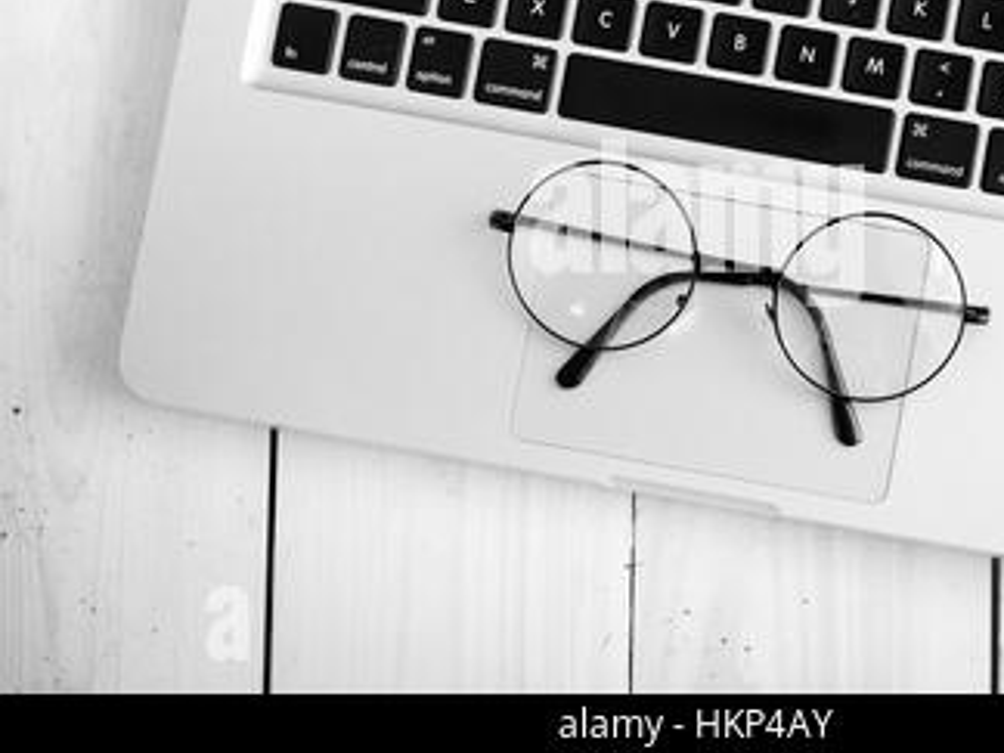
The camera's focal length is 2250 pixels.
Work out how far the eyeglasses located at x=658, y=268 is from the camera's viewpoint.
About 633 mm.
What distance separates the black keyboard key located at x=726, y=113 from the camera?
It's roughly 627 mm from the lens.
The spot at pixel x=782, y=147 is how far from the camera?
Approximately 628 mm.
